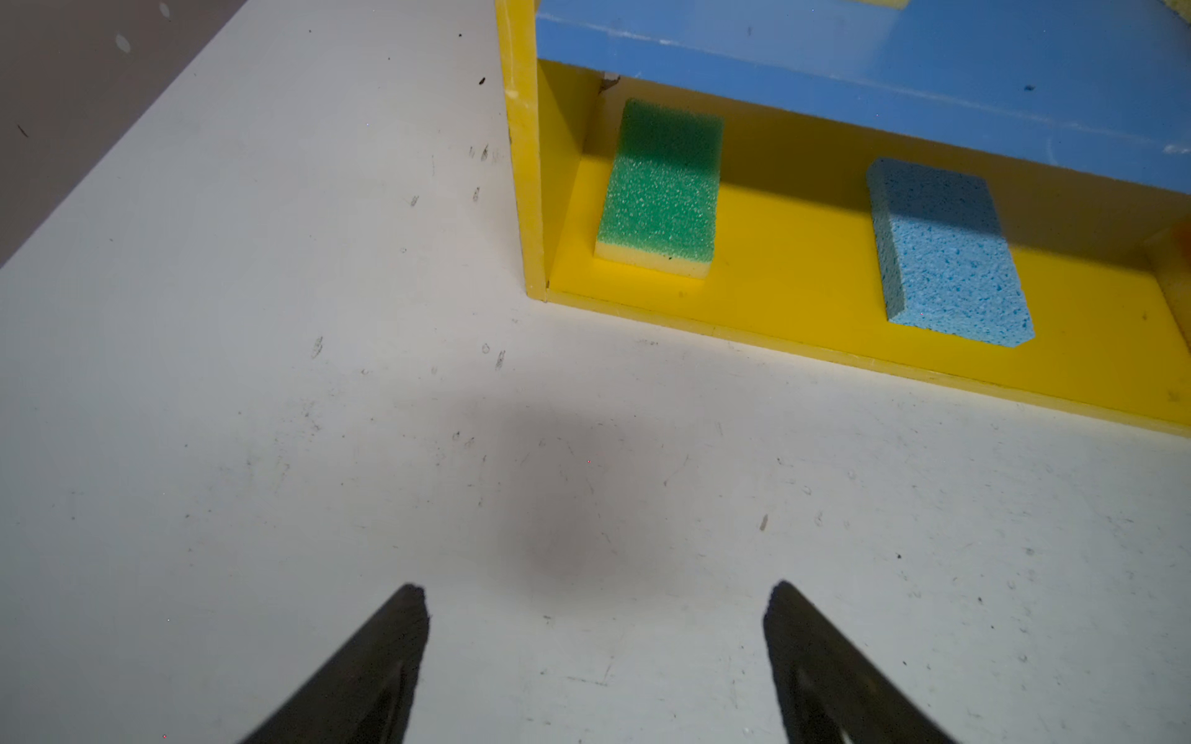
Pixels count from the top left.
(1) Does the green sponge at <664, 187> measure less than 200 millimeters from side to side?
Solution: yes
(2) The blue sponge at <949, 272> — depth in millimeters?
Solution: 249 millimeters
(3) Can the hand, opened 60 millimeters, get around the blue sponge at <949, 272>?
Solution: no
